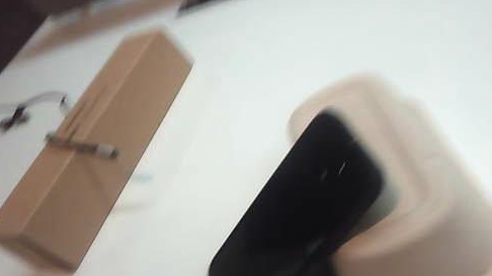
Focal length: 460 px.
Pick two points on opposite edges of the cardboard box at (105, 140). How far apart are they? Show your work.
Physical size: about 28.8 cm
Endpoints: (25, 257), (172, 43)
Size in pixels = sqrt((172 - 25)^2 + (257 - 43)^2) = 260 px
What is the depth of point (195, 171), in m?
0.454
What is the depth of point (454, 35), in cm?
40.4
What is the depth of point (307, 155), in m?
0.311
